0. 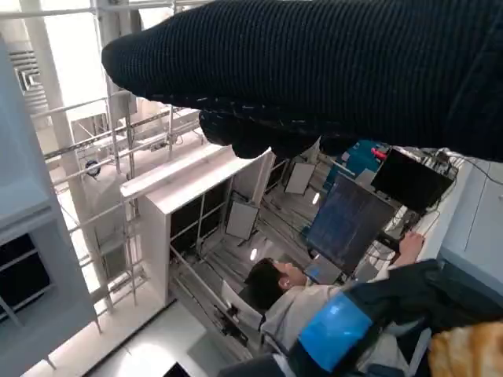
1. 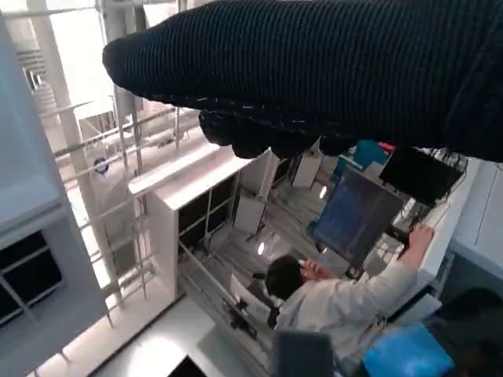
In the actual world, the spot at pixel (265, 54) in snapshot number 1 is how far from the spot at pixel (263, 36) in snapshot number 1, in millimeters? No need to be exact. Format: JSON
{"answer_mm": 4}
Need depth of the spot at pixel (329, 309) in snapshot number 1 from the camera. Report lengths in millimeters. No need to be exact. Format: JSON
{"answer_mm": 1124}
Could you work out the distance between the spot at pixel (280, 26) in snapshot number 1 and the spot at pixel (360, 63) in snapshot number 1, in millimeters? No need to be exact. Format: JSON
{"answer_mm": 18}
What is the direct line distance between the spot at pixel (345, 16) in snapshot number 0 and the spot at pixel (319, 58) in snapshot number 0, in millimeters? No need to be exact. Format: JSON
{"answer_mm": 9}
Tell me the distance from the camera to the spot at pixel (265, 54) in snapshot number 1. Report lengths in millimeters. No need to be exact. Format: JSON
{"answer_mm": 67}
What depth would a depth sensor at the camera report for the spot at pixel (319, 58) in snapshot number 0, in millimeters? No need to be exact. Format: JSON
{"answer_mm": 65}
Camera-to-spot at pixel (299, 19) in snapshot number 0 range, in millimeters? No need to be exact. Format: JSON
{"answer_mm": 67}
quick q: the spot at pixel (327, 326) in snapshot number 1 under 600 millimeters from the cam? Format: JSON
{"answer": false}
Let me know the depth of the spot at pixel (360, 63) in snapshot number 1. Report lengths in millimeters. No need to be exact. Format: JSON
{"answer_mm": 61}
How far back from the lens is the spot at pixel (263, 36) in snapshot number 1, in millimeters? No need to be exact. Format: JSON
{"answer_mm": 66}
